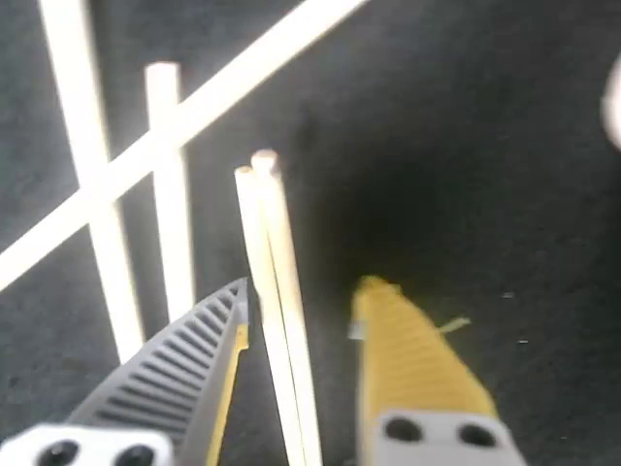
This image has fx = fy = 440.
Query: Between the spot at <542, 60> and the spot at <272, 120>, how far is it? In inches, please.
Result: about 2.5 inches
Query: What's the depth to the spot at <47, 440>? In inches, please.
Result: about 2.7 inches
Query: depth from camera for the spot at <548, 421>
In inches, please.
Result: about 6.0 inches
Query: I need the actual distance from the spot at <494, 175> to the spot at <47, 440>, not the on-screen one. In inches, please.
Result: about 4.3 inches
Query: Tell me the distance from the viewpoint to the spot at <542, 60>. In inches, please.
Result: about 4.0 inches
